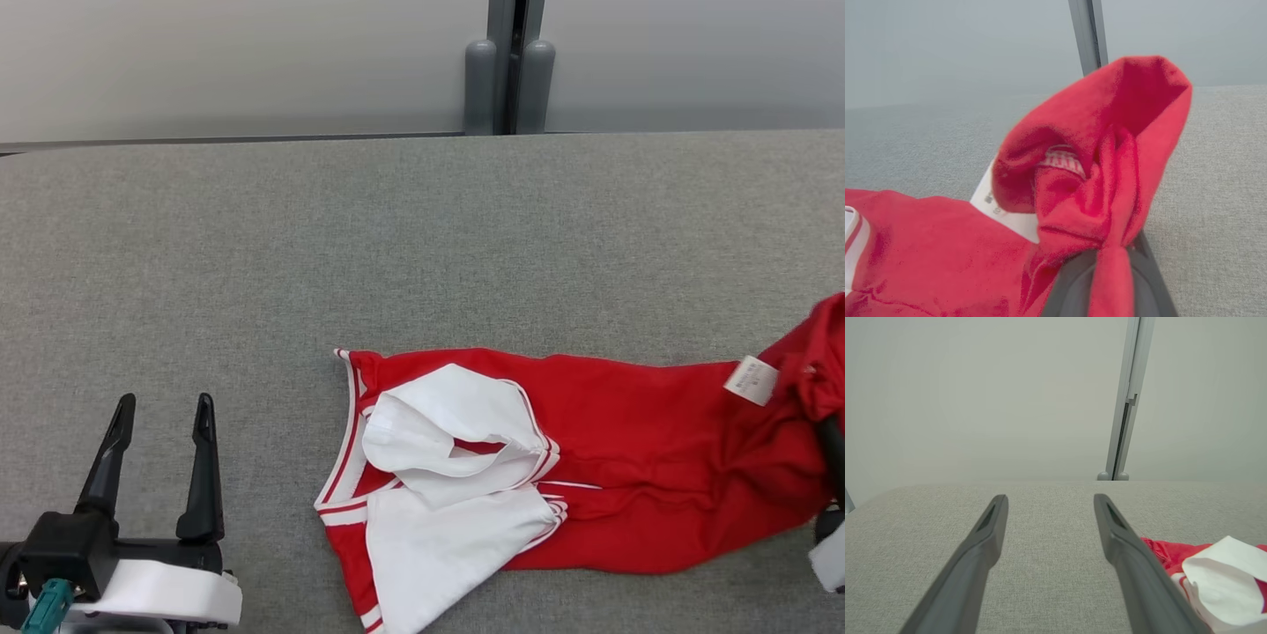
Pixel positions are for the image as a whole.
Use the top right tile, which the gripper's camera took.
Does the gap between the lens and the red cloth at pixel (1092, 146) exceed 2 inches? Yes
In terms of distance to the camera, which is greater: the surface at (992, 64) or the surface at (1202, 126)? surface at (992, 64)
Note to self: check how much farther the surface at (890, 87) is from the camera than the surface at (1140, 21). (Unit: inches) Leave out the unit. 12.9
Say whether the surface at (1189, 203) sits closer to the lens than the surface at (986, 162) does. Yes
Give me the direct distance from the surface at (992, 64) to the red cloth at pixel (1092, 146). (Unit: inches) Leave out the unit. 28.9
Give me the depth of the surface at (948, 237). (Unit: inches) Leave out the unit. 8.1
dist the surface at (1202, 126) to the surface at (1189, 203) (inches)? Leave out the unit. 4.3
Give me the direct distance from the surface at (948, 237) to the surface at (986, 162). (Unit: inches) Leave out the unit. 3.9
